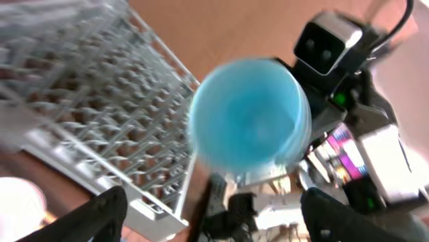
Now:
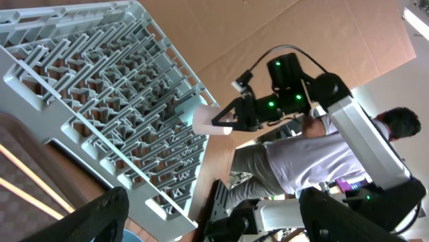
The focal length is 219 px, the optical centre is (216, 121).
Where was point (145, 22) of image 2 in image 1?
[127, 15]
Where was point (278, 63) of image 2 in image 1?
moved
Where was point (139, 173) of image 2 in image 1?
[119, 175]
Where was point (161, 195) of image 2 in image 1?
[145, 196]
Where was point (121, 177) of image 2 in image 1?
[102, 180]
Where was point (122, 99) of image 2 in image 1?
[104, 98]
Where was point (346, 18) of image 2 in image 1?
out of view
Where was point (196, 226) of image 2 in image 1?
[186, 224]
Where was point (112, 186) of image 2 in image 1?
[94, 190]
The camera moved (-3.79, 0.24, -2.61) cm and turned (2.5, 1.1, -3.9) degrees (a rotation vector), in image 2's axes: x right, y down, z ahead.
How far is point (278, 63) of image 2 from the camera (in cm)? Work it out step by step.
Same point in image 1: it moved, so can't triangulate
Depth by eye ~ 46.9 cm
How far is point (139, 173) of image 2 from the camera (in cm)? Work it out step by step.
Same point in image 1: (119, 175)
Lens distortion: small
Corrected for the turn = (119, 175) rotated by (-2.5, -1.1, 3.9) degrees = (109, 179)
Shift in x = 109 - 139 = -30 px
Pixels from centre = 109 - 216 = -107 px
Depth = (focal length * move right - pixels from centre * move ahead) / shift = (219 * (-3.79) - (-107) * (-2.61)) / (-30) = (-830.01 - 279.27) / (-30) = -1109.28 / (-30) = 37.0 cm
